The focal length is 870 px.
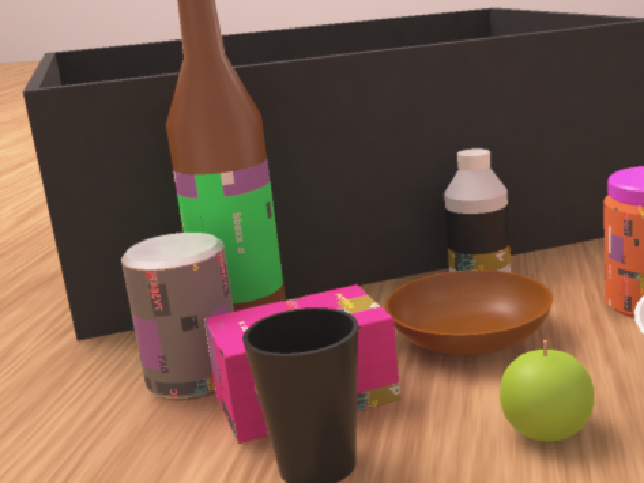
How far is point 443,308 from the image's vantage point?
74.0 cm

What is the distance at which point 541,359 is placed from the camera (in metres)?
0.530

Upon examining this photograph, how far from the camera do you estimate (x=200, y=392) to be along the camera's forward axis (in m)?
0.652

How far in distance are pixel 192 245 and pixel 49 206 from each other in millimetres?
169

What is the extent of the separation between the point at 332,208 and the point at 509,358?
23.9cm

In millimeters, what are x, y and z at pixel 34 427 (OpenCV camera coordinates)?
(-205, 134, 645)

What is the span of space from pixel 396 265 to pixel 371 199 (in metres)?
0.074

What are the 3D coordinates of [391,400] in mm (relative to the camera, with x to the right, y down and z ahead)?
(50, 113, 613)

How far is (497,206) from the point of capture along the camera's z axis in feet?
2.561

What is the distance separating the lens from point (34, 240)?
3.661 feet

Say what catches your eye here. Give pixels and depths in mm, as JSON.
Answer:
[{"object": "bottle", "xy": [477, 215], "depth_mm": 779}, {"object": "bowl", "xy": [469, 310], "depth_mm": 737}]

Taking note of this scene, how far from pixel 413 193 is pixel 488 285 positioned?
13.2cm

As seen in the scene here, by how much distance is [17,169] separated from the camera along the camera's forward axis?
1.554 m

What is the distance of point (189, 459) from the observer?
1.892 feet

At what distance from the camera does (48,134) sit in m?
0.736
